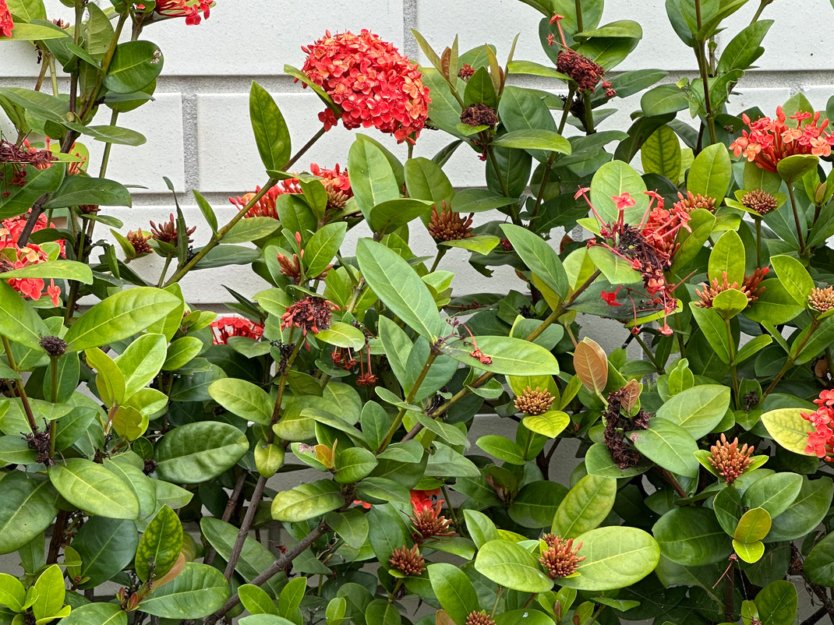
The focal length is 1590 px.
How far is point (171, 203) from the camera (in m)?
1.37
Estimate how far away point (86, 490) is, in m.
0.91
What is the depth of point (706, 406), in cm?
102.8
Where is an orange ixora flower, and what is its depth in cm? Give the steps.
Location: (368, 84)
Endpoints: (310, 45), (424, 122)
Span in pixels = sqrt((424 - 310)^2 + (122 - 45)^2) = 138 px
Real span: about 9.6 cm
Distance from the camera = focal length * real span / span in pixels = 1590 * 9.6 / 138 = 110.6 cm
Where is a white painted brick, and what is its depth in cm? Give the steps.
Location: (514, 16)
Endpoints: (420, 6), (690, 51)
Span in pixels = sqrt((690 - 420)^2 + (51 - 6)^2) = 274 px
Real span: about 23.6 cm
Distance from the camera = focal length * real span / span in pixels = 1590 * 23.6 / 274 = 136.9 cm
